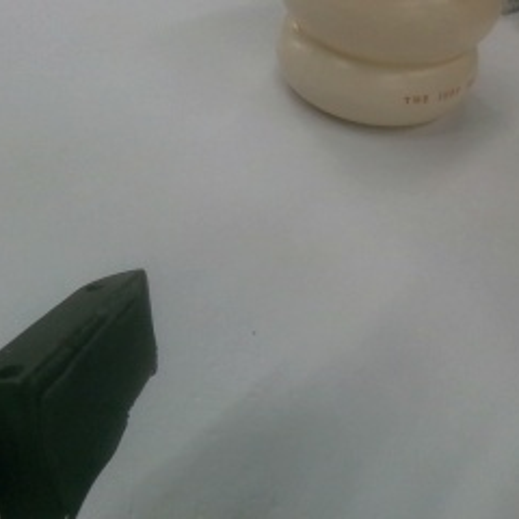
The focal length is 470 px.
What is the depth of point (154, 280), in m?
0.16
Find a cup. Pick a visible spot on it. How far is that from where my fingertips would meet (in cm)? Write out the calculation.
Where the fingertips would meet: at (356, 290), depth ≈ 11.4 cm
Cup: at (381, 65), depth ≈ 19.9 cm
Forward = object depth - fingertip depth = 19.9 - 11.4 = 8.5 cm
Right of the fingertips ≈ 1.8 cm
Down from the fingertips ≈ -9.0 cm
Distance = sqrt(forward^2 + right^2 + down^2) = sqrt(8.5^2 + 1.8^2 + (-9.0)^2) = 12.5 cm
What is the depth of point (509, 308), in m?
0.17
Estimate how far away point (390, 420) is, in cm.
14.0
